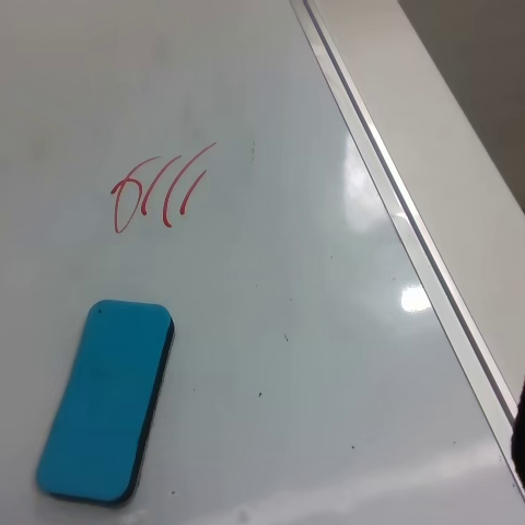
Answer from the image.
**Question:** Which side of centre would the notes appear on in a copy of this photo wrongly mirrored left-to-right once, left or right?
**Answer:** right

**Question:** Of the left or right border of the picture, which does the eraser sit nearer to?
**Answer:** left

**Question:** Which is safer from a crop that removes the bottom part of the photo, the notes or the eraser?
**Answer:** the notes

**Question:** From the camera's perspective, if the gripper moves sideways to knock the notes aside, is the gripper side closest to the notes its left or right?
**Answer:** left

